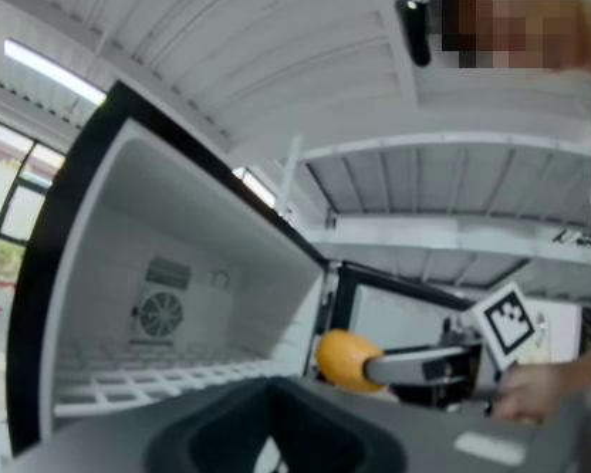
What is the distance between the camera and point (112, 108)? approximately 10.2 cm
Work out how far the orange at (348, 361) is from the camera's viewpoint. approximately 20.2 cm
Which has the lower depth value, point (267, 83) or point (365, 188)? point (365, 188)
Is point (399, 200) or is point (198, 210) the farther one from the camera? point (399, 200)
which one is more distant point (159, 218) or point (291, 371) point (291, 371)
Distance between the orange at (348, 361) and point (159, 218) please approximately 29.8 cm
